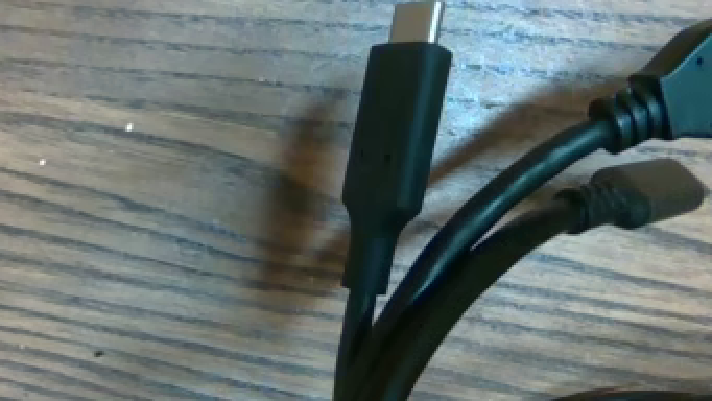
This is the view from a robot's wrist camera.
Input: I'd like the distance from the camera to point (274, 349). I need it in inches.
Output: 5.7 in
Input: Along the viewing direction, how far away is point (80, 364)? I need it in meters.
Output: 0.141 m
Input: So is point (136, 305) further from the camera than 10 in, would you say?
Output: nope
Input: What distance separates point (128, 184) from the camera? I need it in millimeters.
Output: 141 mm
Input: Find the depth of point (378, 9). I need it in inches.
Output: 5.6 in
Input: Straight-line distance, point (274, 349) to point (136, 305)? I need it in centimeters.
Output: 3.0 cm
